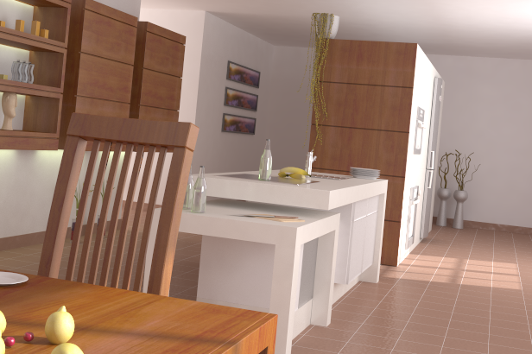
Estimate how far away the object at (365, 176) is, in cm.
587.3
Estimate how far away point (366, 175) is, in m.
5.86
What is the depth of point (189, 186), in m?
3.84
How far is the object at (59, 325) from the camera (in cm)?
104.8
